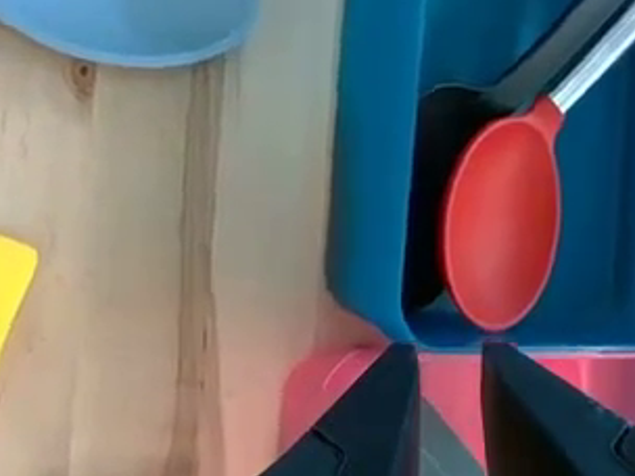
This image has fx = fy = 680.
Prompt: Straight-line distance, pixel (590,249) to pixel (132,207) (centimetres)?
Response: Approximately 22.5 centimetres.

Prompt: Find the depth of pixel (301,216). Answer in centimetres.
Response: Approximately 27.3 centimetres.

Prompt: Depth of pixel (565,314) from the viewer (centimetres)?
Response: Approximately 32.4 centimetres.

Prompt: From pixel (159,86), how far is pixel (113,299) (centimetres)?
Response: Approximately 7.6 centimetres.

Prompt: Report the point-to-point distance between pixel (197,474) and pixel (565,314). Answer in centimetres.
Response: Approximately 18.7 centimetres.

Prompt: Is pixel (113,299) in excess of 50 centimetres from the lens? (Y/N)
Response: N.

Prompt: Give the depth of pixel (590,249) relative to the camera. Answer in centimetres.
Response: Approximately 33.8 centimetres.

